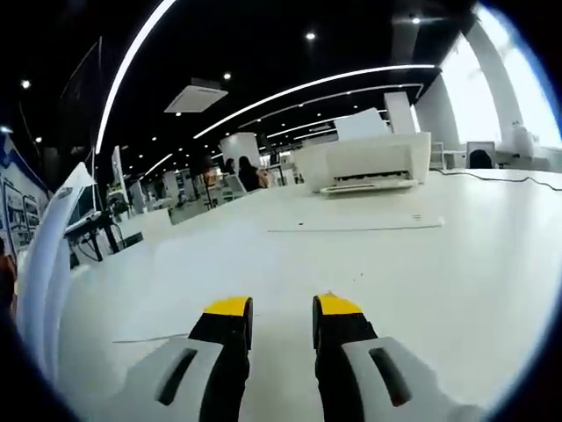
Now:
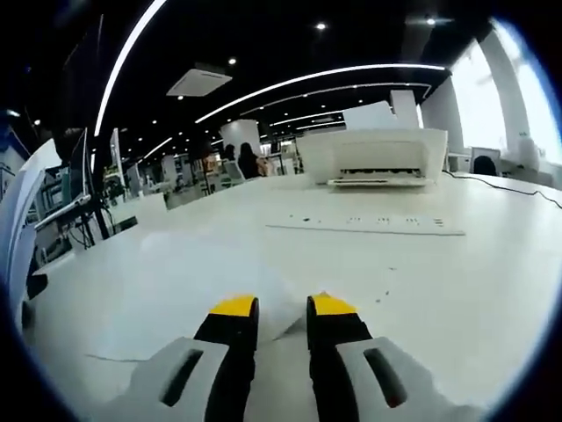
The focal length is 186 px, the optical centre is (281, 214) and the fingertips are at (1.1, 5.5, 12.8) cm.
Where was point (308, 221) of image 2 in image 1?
[307, 227]
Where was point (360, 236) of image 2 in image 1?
[355, 237]
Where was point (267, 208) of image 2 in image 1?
[269, 217]
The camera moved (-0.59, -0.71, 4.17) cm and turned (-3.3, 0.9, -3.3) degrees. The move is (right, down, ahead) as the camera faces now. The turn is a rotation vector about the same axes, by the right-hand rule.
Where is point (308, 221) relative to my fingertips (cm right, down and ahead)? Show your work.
Same point in image 1: (307, 227)
Lens distortion: small
Corrected for the turn = (307, 227) rotated by (3.3, -0.9, 3.3) degrees = (303, 218)
Disparity in x = 303 - 308 = -5 px, too small to triangulate
Depth by eye ≈ 27.4 cm
Right of the camera ≈ 4.0 cm
Down from the camera ≈ 1.2 cm
Offset = (right, down, depth) - fingertips = (4.0, 1.2, 27.4) - (1.1, 5.5, 12.8) = (2.9, -4.3, 14.6) cm
Would the fingertips close on that exact spot? no
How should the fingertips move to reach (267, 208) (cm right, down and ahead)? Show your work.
Same point in image 1: (269, 217)
Lens distortion: small
Corrected for the turn = (269, 217) rotated by (3.3, -0.9, 3.3) degrees = (266, 206)
Disparity in y = 206 - 208 = -2 px, too small to triangulate
Depth by eye ≈ 37.9 cm
Right of the camera = (x - centre x) × depth / focal length = (267 - 281) × 37.9 / 186 = -2.9 cm
Down from the camera = (y - centre y) × depth / focal length = (208 - 214) × 37.9 / 186 = -1.2 cm
Offset = (right, down, depth) - fingertips = (-2.9, -1.2, 37.9) - (1.1, 5.5, 12.8) = (-4.0, -6.7, 25.1) cm
Would the fingertips close on that exact spot? no
